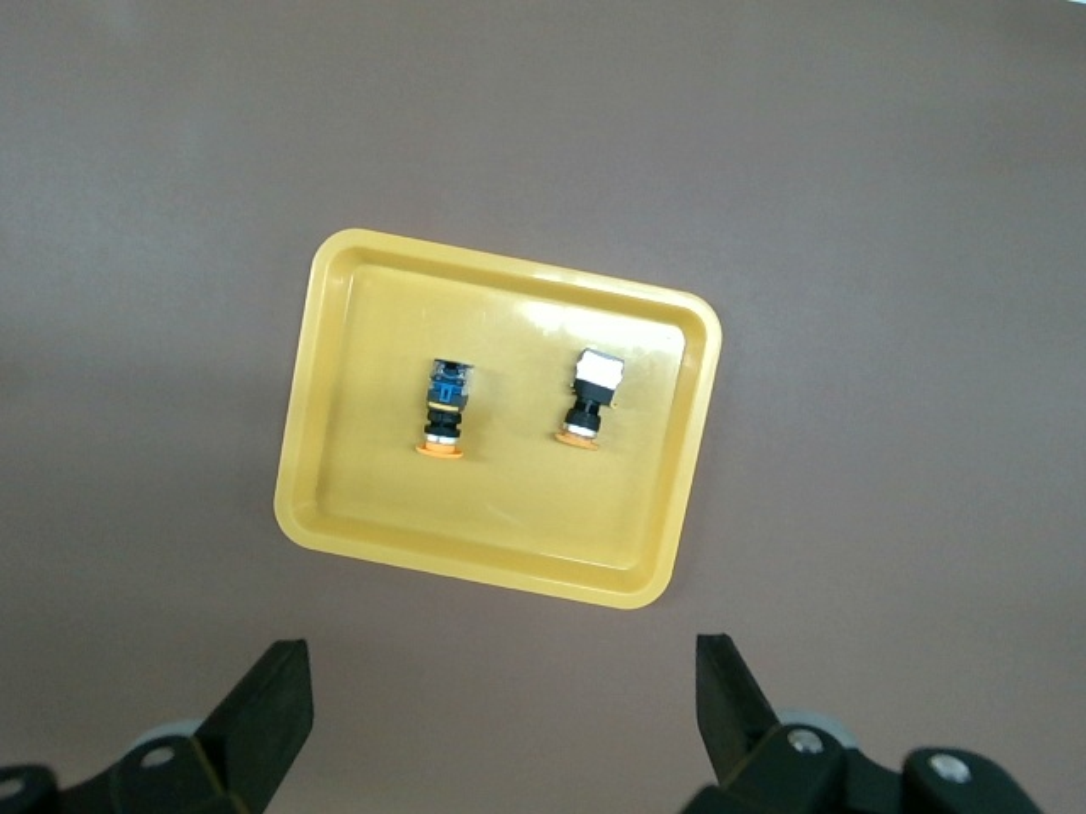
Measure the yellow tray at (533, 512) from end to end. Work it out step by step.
Actual size: about 33.0 cm
Edges: (293, 381), (695, 458)
Size in the image = sqrt((695 - 293)^2 + (458 - 381)^2) = 409 px
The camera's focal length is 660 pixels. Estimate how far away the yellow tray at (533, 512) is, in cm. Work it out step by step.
Depth = focal length * actual size / size in the image = 660 * 33.0 / 409 = 53.3 cm
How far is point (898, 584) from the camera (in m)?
0.56
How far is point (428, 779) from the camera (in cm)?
58.0
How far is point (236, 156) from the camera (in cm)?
54.3
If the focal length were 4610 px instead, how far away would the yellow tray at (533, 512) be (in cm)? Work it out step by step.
Depth = focal length * actual size / size in the image = 4610 * 33.0 / 409 = 372.0 cm
